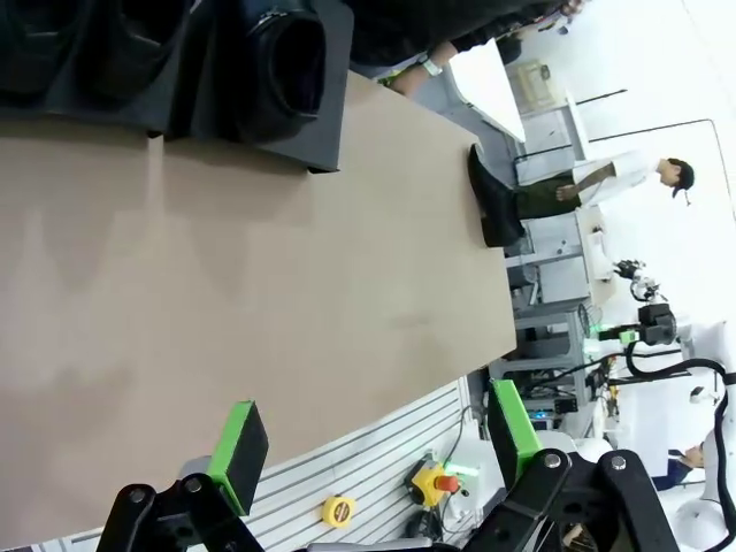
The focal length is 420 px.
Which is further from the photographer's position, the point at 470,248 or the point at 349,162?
the point at 470,248

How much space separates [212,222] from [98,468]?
0.955ft

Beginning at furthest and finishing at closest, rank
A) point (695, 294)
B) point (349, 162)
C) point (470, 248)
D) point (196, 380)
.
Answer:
point (695, 294) > point (470, 248) > point (349, 162) > point (196, 380)

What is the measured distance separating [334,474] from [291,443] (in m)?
0.267

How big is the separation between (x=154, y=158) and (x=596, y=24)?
4937 mm

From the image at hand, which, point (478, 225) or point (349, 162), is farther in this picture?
point (478, 225)

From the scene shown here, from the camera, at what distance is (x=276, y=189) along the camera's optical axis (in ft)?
1.742

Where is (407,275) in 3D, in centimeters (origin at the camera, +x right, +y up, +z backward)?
(6.4, 1.3, -73.1)

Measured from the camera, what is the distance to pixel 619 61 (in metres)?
3.451

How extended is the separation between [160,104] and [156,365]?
255 mm

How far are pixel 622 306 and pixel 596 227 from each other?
1141 mm

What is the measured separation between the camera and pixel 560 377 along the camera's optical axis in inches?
98.50

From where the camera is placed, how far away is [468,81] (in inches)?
46.28

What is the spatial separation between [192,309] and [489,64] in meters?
1.469

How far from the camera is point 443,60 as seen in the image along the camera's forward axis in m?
0.869

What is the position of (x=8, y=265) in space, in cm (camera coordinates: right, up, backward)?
(-31.9, 1.5, -26.9)

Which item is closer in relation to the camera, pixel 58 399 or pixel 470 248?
pixel 58 399

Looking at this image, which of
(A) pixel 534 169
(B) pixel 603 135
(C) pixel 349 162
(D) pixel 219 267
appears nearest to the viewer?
(D) pixel 219 267

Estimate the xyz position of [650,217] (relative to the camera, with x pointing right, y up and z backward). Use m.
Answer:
(2.638, 0.611, -3.317)

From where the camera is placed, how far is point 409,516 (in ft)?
2.776

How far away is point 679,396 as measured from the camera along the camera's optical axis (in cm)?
286.4

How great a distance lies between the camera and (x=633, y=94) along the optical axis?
135.26 inches

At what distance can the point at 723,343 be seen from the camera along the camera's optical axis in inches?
27.14
